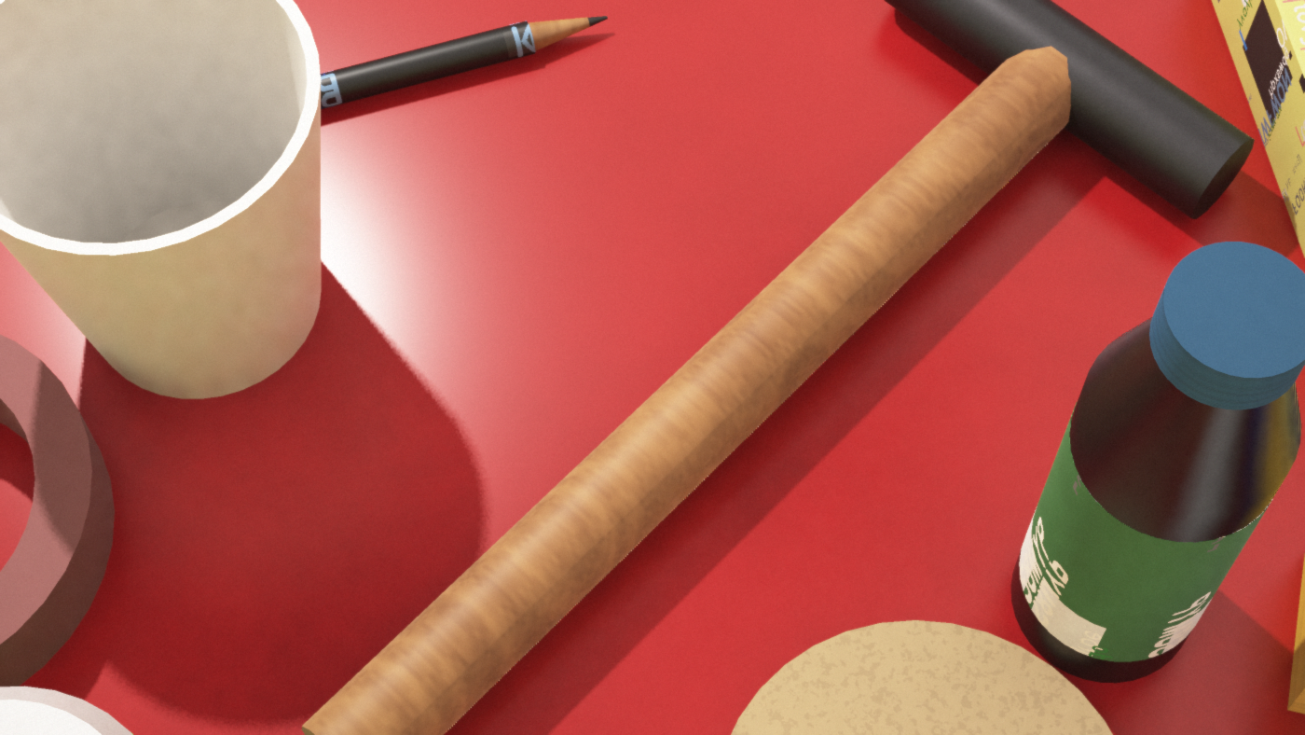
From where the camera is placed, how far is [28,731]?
379mm

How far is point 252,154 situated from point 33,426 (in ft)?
0.30

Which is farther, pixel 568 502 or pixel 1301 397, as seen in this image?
pixel 1301 397

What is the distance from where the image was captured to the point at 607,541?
1.662ft

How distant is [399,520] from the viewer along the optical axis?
1.748 ft

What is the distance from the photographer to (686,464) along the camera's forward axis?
1.694 feet

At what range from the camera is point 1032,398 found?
21.60 inches

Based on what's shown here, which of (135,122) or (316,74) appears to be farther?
(135,122)

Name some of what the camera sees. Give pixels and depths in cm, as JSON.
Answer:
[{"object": "bottle", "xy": [1166, 466], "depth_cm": 41.7}, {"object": "cup", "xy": [160, 161], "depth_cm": 55.9}]

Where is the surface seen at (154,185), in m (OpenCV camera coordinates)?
(-0.135, -0.049, 0.564)

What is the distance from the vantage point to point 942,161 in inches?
21.81

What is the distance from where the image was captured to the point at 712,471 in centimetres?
53.0

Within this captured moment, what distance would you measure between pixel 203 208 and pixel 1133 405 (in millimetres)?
275

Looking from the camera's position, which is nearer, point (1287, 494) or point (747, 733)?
point (747, 733)

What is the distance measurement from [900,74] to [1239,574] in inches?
6.82

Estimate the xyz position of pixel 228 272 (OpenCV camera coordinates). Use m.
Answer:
(-0.099, -0.022, 0.487)

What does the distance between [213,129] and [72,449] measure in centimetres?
9.4

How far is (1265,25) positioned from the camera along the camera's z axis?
57.3 centimetres
